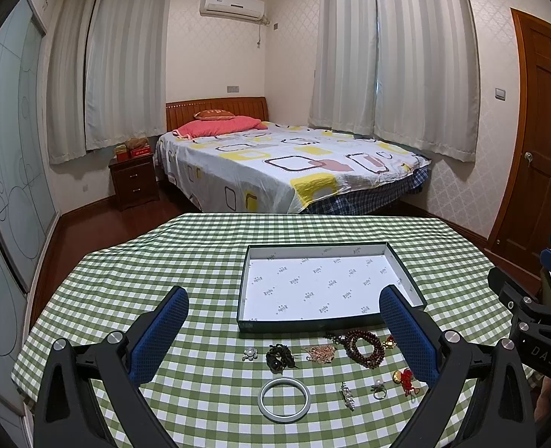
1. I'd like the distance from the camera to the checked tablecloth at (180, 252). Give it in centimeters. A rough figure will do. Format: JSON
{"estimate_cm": 54}
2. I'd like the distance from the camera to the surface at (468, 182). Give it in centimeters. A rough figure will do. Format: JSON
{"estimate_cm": 129}
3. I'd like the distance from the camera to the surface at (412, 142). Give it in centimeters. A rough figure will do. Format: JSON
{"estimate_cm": 150}
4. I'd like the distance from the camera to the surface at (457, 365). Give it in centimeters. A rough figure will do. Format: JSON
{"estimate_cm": 5}
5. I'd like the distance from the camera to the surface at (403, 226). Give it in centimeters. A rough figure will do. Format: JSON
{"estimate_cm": 66}
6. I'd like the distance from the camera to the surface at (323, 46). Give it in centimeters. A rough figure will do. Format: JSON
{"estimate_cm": 175}
